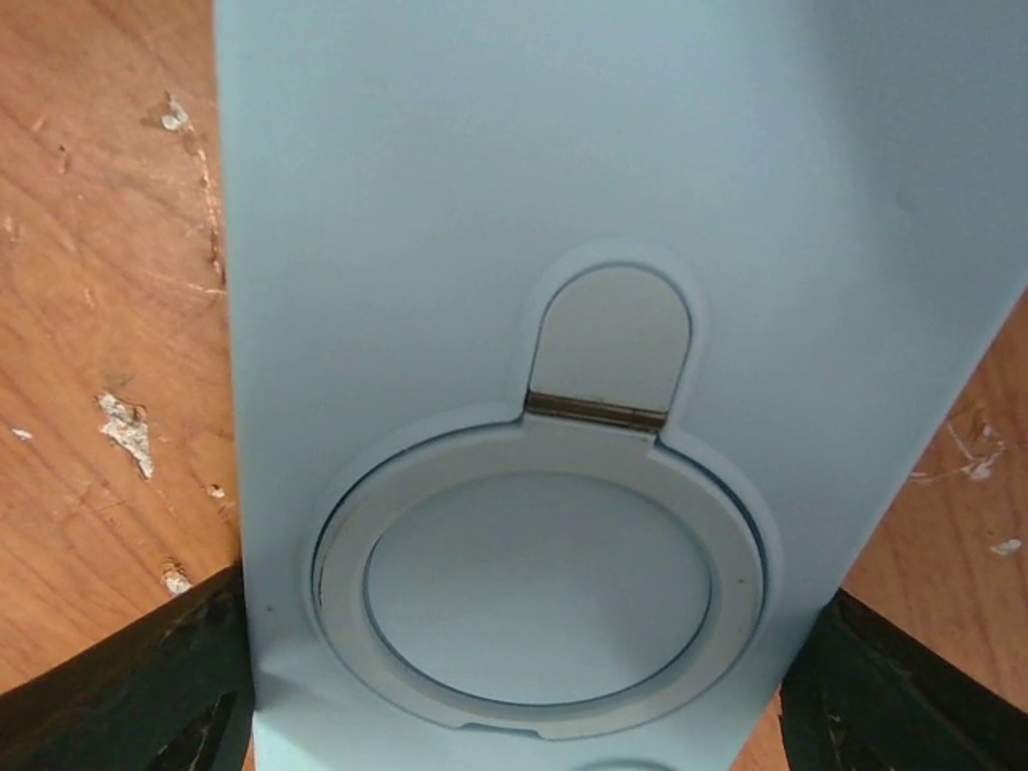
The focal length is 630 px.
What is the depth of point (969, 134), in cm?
5.2
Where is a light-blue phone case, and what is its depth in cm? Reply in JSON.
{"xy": [514, 241], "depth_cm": 5.7}
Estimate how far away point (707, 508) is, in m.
0.069
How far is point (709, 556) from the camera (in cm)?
7.3
